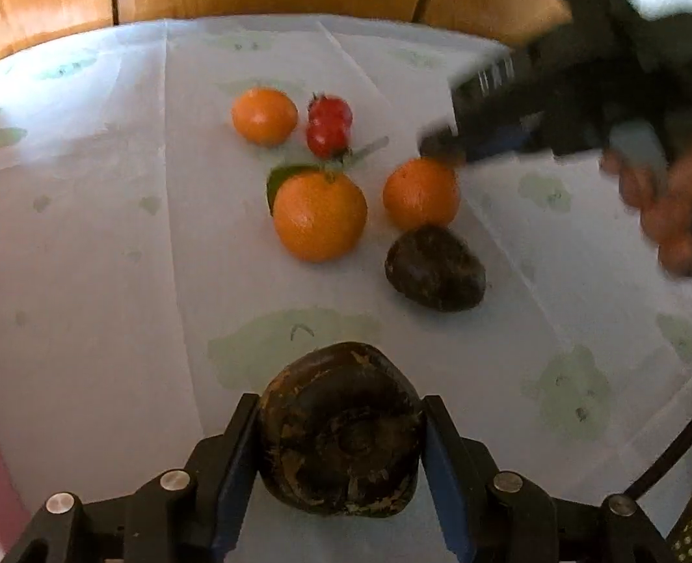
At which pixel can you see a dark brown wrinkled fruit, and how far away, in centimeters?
(340,447), 9.3 centimeters

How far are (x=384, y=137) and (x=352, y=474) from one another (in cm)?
22.8

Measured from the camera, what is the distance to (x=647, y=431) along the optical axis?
163 mm

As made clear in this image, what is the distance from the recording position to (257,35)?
13.38 inches

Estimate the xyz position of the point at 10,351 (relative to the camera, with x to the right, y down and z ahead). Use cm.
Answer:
(-13.7, 2.7, 11.8)

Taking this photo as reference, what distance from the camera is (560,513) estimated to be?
6.3 cm

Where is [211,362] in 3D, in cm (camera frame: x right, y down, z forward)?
(-5.0, 3.0, 14.1)

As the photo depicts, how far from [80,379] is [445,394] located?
14.4 centimetres

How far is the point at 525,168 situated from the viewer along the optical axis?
0.954 ft

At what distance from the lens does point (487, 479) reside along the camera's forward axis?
0.07 metres

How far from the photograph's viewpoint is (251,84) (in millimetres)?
274

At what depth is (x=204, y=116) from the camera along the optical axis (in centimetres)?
23.7

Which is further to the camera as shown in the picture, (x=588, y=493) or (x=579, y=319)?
(x=579, y=319)

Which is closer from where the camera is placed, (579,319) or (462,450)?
(462,450)

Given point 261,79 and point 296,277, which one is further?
point 261,79

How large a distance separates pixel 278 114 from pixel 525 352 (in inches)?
7.25

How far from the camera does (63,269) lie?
5.79 inches

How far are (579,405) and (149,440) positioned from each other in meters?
0.19
